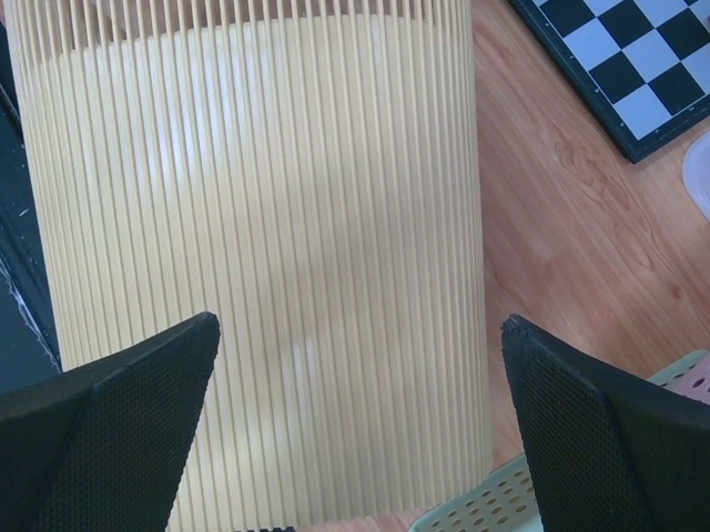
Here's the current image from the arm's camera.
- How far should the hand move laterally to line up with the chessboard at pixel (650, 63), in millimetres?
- About 236 millimetres to the right.
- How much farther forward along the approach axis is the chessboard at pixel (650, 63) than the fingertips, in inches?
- 12.1 inches forward.
